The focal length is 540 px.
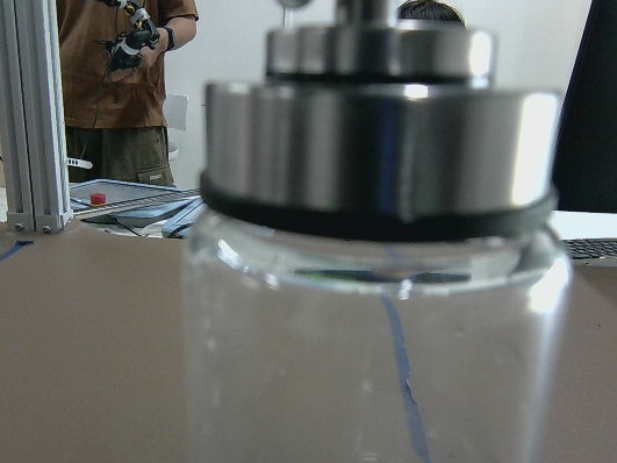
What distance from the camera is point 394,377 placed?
0.27 meters

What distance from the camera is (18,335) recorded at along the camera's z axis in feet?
1.31

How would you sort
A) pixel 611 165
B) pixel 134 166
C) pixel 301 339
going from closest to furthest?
pixel 301 339 < pixel 611 165 < pixel 134 166

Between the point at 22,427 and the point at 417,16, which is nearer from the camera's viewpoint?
the point at 22,427

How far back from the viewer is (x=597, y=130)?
685 millimetres

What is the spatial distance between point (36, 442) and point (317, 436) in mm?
163

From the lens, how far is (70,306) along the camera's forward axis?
0.45 meters

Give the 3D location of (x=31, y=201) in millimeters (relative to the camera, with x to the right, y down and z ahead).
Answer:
(-315, -34, 600)

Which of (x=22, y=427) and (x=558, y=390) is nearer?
(x=22, y=427)

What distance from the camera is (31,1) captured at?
541 millimetres

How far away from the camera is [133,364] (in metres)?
0.37

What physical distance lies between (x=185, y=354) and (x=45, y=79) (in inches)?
14.22

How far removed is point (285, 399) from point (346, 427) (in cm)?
3.1

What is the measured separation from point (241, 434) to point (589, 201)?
2.096 ft

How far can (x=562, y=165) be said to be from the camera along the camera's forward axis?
0.70m

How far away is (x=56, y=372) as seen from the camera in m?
0.36

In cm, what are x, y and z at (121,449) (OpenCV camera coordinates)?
(-10.2, 11.9, 29.0)

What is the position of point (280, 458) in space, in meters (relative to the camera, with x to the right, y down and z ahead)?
(-0.012, 0.102, 0.239)

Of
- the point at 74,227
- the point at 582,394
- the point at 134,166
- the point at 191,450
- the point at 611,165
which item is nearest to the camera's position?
the point at 191,450

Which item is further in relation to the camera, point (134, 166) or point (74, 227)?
point (134, 166)

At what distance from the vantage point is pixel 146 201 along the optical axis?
101.7cm

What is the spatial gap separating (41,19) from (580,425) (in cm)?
59.8

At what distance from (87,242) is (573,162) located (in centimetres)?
60.6
